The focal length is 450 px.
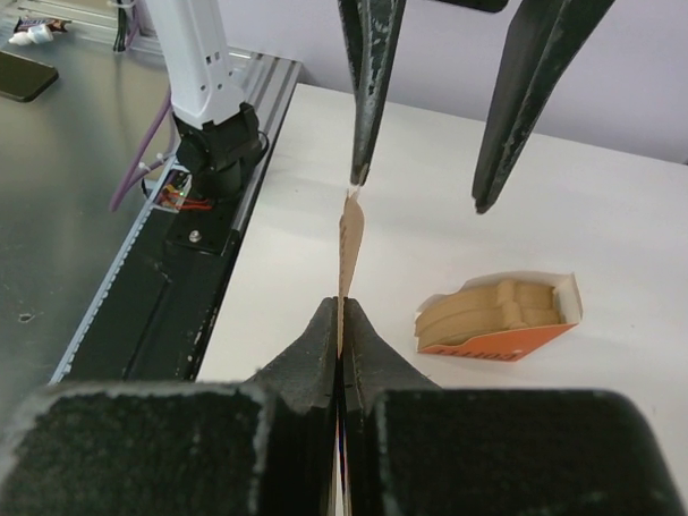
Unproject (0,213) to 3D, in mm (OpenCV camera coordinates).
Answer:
(-426, -55, 544)

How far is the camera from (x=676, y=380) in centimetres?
54.1

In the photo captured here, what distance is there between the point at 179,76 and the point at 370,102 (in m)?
0.371

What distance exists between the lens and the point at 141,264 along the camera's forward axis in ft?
1.732

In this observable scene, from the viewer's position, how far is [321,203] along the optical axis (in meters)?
0.617

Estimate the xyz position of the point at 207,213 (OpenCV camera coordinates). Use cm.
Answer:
(-17.6, -5.7, 57.3)

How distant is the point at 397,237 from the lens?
1.974 feet

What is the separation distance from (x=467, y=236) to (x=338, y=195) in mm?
190

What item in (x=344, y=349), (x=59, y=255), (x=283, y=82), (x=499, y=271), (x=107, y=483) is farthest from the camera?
(x=283, y=82)

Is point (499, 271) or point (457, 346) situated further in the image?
point (499, 271)

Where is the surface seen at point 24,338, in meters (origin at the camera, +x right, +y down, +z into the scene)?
(-0.342, 0.086, 0.468)

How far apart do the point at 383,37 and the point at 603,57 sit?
2.361 feet

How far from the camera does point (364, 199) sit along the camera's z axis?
0.631 m

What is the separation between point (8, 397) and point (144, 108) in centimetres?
43.7

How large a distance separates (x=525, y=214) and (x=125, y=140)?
59.3cm

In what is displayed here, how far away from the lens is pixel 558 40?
11.3 centimetres

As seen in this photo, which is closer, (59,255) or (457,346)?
(457,346)

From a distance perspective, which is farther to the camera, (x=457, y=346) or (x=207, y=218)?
(x=207, y=218)

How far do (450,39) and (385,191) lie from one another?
273 millimetres

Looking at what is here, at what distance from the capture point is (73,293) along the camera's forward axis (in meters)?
0.501

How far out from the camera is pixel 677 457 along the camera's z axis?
489mm

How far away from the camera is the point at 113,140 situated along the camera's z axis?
630 millimetres

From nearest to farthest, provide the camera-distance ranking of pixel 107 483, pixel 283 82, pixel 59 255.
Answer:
pixel 107 483 < pixel 59 255 < pixel 283 82
